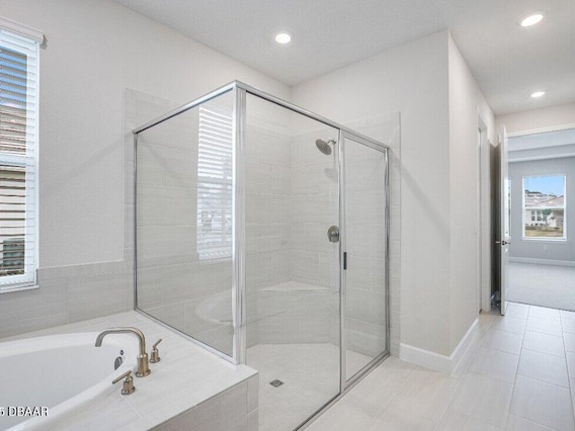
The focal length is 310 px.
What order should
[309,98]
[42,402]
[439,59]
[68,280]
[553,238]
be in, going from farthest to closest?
[553,238]
[309,98]
[439,59]
[68,280]
[42,402]

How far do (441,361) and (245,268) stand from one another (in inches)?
70.3

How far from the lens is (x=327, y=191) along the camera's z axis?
2.16m

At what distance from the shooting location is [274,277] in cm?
194

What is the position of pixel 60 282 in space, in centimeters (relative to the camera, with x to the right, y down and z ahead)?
(-133, 39, 183)

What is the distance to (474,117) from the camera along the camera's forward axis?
10.2 ft

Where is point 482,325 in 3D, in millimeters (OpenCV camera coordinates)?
(2122, 1195, 3353)

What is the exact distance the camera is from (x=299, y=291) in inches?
83.8

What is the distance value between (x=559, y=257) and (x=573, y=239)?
49 centimetres

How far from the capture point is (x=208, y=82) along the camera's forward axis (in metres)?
2.62

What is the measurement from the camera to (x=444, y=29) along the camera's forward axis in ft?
7.68

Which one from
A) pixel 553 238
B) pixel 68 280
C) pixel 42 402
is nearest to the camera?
pixel 42 402

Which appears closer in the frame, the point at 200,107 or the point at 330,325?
the point at 200,107

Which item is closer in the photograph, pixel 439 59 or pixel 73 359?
pixel 73 359

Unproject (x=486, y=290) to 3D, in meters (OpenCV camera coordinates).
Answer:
(2.44, 0.92, 3.77)

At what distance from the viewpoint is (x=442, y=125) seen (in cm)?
234

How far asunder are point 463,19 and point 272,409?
289 centimetres

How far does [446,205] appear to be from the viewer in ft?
7.62

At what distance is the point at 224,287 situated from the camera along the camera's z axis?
162 centimetres

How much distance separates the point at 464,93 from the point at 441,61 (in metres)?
0.57

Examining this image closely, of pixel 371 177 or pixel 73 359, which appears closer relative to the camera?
pixel 73 359

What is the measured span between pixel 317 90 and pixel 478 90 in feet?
5.72

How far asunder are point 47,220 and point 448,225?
264cm
